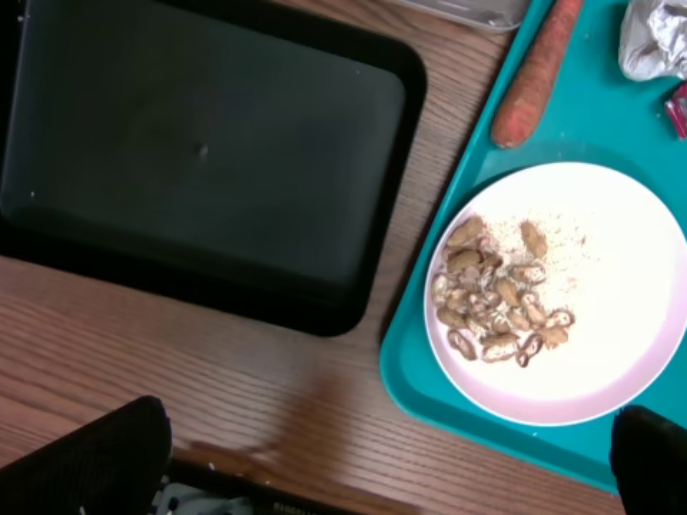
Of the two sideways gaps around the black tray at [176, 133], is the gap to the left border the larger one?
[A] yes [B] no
[B] no
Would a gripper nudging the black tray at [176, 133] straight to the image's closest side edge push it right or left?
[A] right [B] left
[B] left
